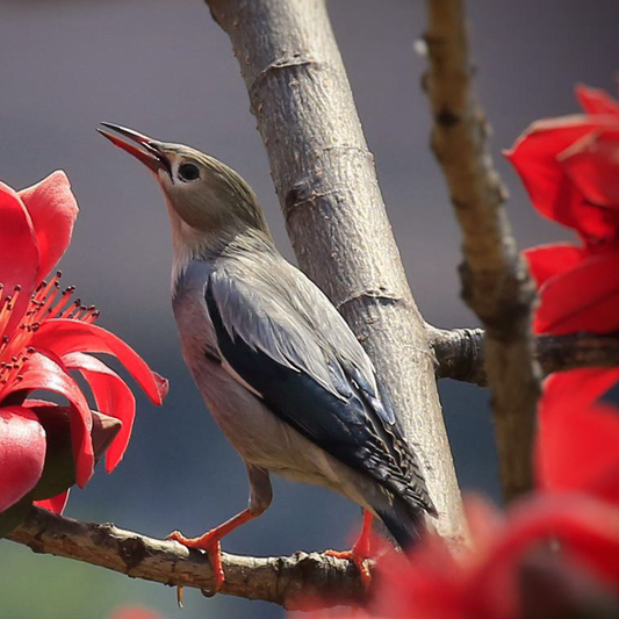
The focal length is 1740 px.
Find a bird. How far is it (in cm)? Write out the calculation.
Pixel: (275, 357)
Edges: (126, 127), (369, 576)
Apparent size = sqrt((369 - 126)^2 + (576 - 127)^2) = 511 px
Physical size ≈ 17.5 cm
Distance from the camera = focal length * physical size / apparent size = 1740 * 17.5 / 511 = 59.6 cm
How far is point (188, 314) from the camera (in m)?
0.628
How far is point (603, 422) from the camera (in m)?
0.253
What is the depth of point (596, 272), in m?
0.299
